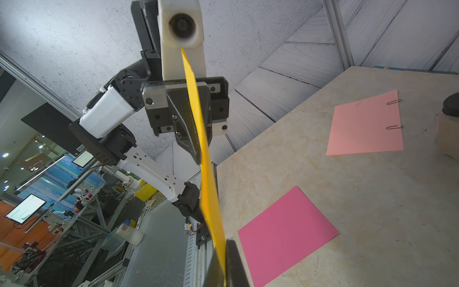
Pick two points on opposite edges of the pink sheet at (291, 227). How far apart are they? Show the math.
Actual span ≈ 20.3 cm
Endpoints: (246, 260), (317, 209)
Apparent span = sqrt((317 - 246)^2 + (260 - 209)^2) = 87 px
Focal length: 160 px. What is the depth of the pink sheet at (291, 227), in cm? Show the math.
Distance from the camera = focal length * actual span / apparent span = 160 * 20.3 / 87 = 37.3 cm
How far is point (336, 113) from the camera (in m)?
0.515
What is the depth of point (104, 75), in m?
0.606
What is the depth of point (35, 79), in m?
0.594
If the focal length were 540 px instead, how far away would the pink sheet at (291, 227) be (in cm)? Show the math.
Distance from the camera = focal length * actual span / apparent span = 540 * 20.3 / 87 = 126.0 cm
